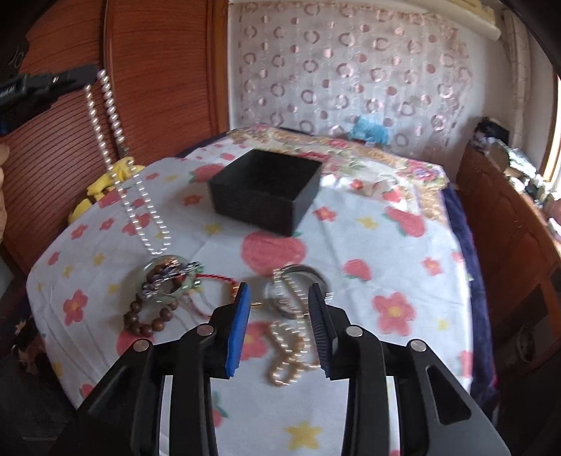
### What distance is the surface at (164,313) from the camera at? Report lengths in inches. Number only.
7.2

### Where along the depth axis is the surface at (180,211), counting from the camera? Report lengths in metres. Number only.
0.318

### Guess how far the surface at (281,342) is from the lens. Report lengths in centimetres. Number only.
18.0

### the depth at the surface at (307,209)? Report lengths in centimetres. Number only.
31.0

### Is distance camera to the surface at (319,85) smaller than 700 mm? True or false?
False

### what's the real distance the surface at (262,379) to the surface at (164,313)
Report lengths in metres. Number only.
0.113

